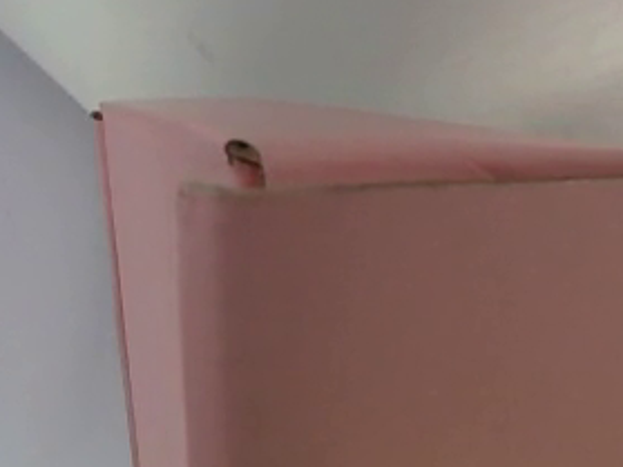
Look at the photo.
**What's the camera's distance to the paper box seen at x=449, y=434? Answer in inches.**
From the viewpoint of this photo, the paper box seen at x=449, y=434 is 2.4 inches away.

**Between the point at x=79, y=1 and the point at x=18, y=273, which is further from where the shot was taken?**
Between the point at x=18, y=273 and the point at x=79, y=1, the greater distance from the camera belongs to the point at x=18, y=273.

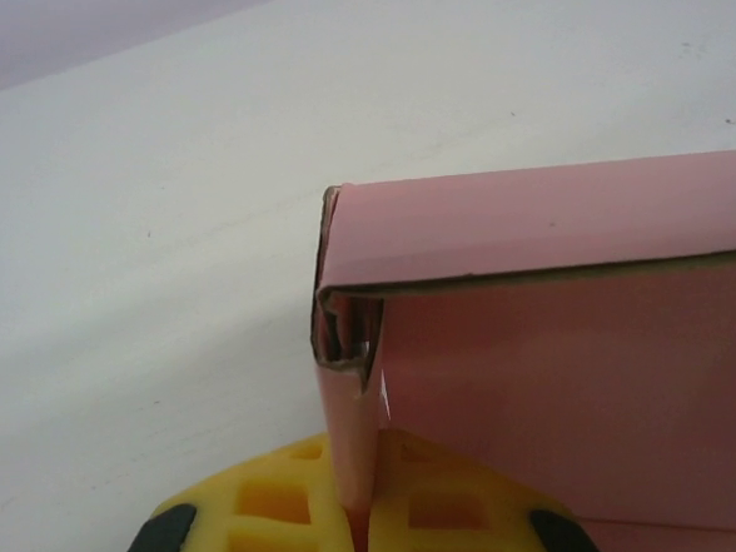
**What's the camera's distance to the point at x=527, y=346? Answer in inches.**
From the viewpoint of this photo, the point at x=527, y=346 is 4.0 inches away.

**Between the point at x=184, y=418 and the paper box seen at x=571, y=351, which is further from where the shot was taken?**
Between the paper box seen at x=571, y=351 and the point at x=184, y=418, the greater distance from the camera belongs to the point at x=184, y=418.

